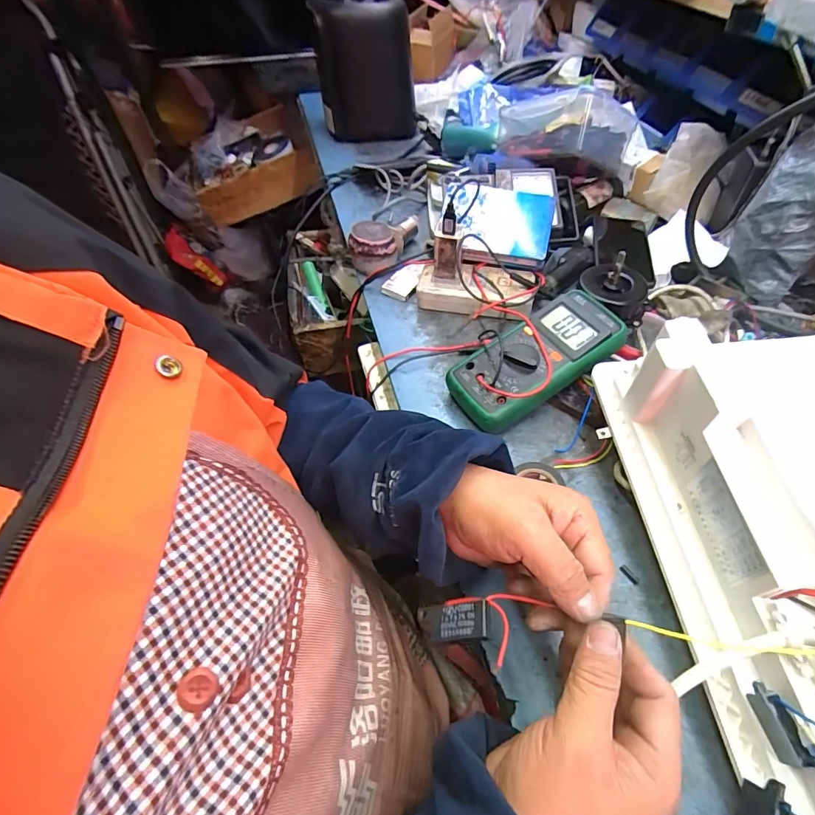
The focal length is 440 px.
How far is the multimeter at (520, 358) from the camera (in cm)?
47.0
